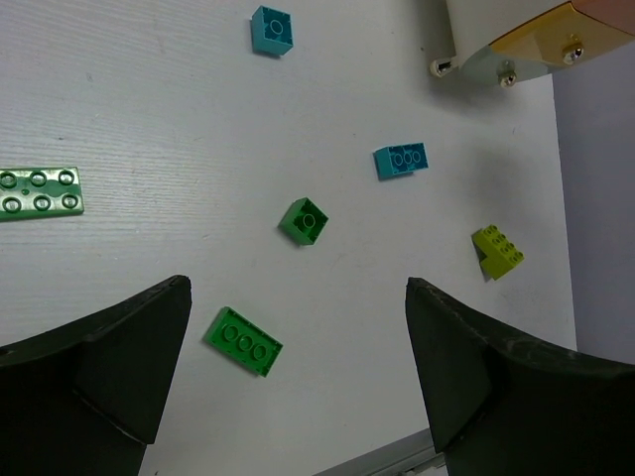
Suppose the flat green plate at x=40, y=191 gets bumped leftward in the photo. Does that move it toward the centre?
No
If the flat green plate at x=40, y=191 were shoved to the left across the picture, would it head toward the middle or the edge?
The edge
